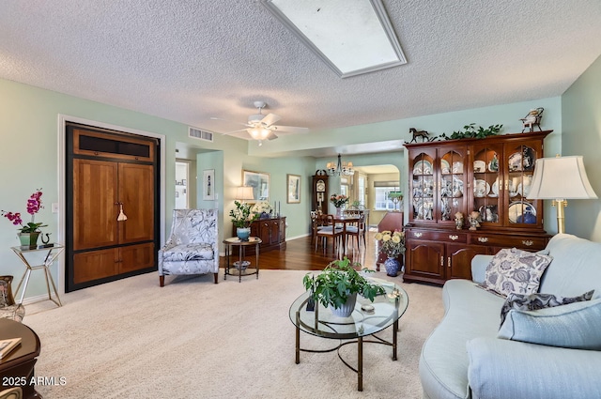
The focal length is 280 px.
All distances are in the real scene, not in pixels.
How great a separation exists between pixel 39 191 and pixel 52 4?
7.98 ft

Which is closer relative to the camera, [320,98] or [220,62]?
[220,62]

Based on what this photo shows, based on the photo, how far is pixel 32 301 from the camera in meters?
3.24

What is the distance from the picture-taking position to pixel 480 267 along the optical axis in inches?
103

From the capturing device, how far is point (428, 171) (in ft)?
13.6

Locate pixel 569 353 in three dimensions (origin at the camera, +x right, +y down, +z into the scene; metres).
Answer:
(1.04, 0.60, 1.08)

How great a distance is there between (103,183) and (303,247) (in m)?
4.22

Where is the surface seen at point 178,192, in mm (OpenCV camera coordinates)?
(-3029, -164, 6910)

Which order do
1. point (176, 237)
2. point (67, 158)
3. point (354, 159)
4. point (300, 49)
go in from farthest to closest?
point (354, 159), point (176, 237), point (67, 158), point (300, 49)

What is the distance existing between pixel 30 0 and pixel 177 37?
34.6 inches

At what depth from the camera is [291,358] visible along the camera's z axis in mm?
2113

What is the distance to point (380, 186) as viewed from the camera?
1167cm

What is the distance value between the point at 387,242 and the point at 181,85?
11.9 feet

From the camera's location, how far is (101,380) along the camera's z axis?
6.12 feet

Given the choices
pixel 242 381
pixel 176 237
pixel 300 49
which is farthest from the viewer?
pixel 176 237

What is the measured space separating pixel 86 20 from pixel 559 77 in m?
4.41

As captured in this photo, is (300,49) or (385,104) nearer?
(300,49)

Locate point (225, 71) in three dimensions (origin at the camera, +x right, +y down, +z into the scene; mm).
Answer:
(-763, -1306, 2836)

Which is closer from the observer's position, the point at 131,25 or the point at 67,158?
the point at 131,25

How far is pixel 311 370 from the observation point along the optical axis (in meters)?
1.96

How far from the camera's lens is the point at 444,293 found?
2.45 metres

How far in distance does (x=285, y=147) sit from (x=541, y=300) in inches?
190

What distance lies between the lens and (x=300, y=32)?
214 cm
